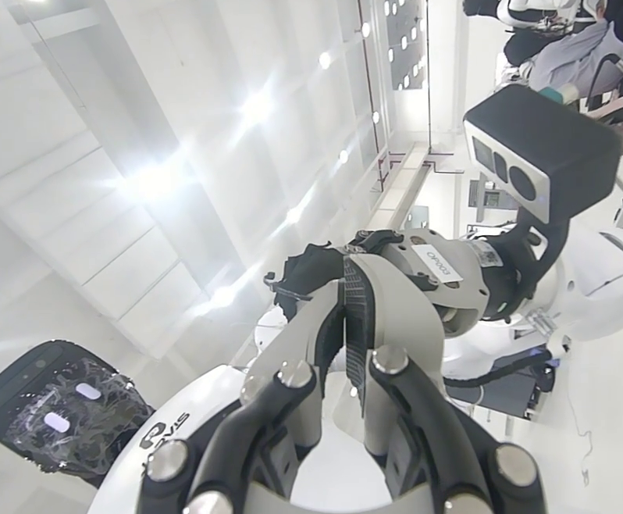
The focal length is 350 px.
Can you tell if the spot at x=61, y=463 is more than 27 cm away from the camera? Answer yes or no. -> yes
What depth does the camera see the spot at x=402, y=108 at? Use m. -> Looks like 7.073 m.
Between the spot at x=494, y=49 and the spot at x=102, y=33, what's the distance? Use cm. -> About 533.7 cm apart.
